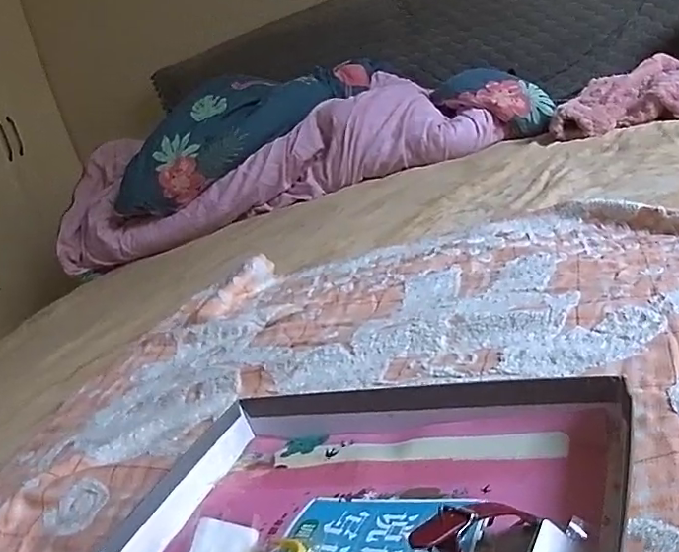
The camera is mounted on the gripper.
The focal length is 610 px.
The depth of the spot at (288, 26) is 7.3 feet.
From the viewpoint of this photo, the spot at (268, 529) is 1.2 feet away.
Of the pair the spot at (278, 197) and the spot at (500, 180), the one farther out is the spot at (278, 197).
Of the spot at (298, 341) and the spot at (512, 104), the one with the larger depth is the spot at (512, 104).
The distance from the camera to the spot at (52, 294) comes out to 8.7 feet.
